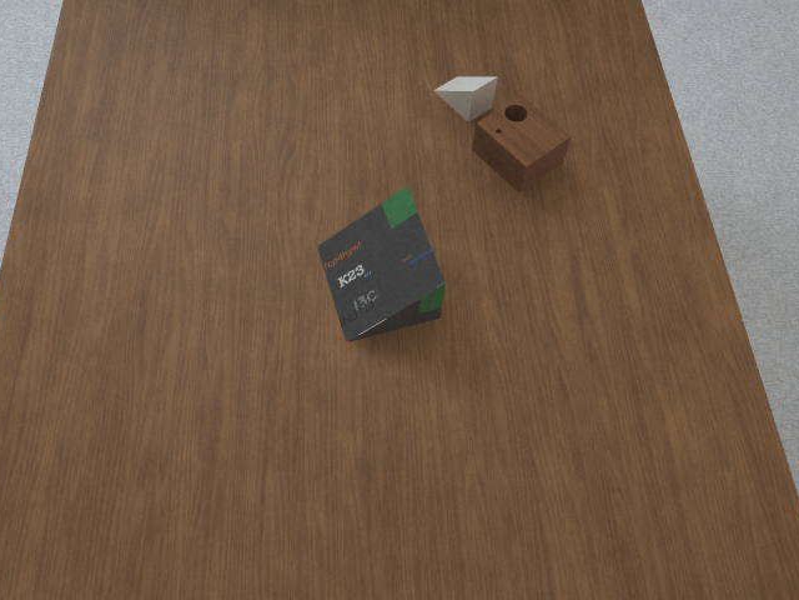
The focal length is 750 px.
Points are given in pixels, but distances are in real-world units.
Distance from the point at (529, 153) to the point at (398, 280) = 0.24 m
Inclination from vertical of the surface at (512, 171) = 0 deg
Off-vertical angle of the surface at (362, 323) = 55 deg
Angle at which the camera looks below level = 61 deg
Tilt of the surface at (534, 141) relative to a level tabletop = 0 deg
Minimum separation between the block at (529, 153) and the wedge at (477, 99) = 0.04 m
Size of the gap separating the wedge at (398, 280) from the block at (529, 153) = 0.14 m
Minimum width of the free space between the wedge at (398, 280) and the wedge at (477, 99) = 0.19 m
